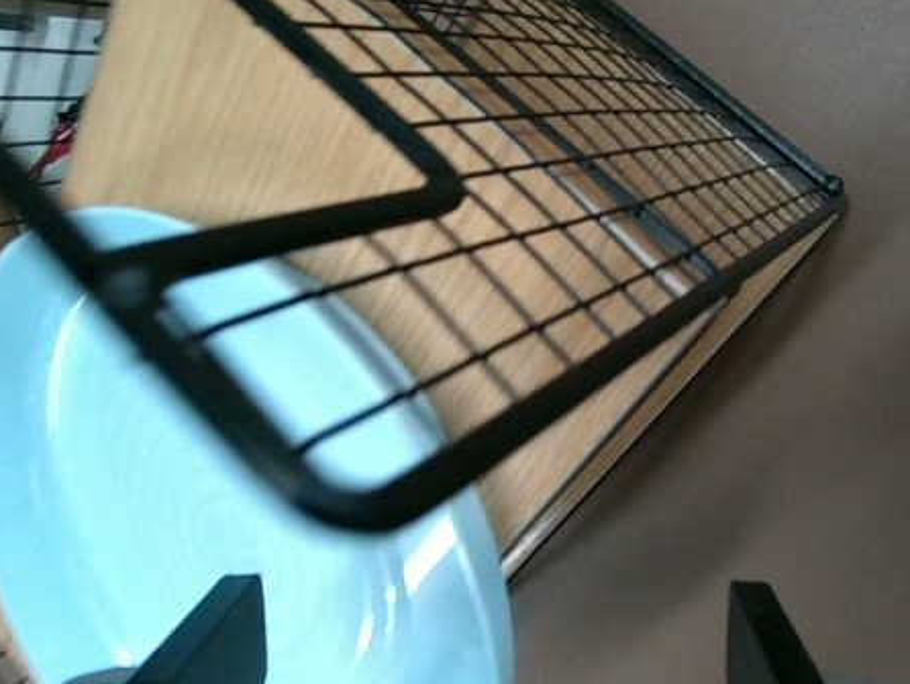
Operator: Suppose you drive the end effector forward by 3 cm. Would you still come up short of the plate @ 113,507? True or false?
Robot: True.
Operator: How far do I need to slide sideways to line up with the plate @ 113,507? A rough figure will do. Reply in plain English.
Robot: Maybe 12 cm to the left.
